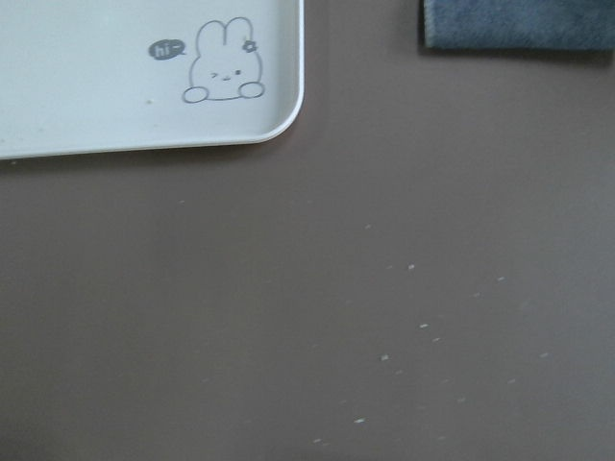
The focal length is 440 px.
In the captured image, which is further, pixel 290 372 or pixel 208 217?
pixel 208 217

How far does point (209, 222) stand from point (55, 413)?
0.549 ft

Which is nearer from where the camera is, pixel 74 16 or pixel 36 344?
pixel 36 344

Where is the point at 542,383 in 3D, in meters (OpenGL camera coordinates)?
(0.138, -0.091, -0.262)

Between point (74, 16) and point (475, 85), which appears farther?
point (74, 16)

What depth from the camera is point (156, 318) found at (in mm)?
302

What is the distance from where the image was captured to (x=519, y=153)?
0.929ft

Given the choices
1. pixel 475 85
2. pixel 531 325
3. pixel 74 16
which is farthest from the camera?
pixel 74 16

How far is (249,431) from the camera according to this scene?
0.28 meters

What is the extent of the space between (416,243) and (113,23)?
282 millimetres

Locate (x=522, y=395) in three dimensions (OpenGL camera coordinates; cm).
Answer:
(12.6, -9.8, -26.3)

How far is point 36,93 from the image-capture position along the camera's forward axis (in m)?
0.34

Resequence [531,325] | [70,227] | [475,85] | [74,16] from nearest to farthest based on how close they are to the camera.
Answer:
1. [531,325]
2. [475,85]
3. [70,227]
4. [74,16]

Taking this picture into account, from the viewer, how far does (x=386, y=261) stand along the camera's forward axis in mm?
286

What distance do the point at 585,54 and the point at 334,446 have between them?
0.972 ft

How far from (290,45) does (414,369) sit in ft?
0.77

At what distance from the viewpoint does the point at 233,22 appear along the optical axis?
32.7 centimetres

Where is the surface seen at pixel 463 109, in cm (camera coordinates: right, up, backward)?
(10.2, 7.9, -29.3)

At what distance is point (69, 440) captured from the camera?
298 mm

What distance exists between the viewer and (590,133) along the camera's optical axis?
0.28 meters

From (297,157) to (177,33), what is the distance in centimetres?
13.6

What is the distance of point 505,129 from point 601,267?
10.2 centimetres

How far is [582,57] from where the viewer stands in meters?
0.29
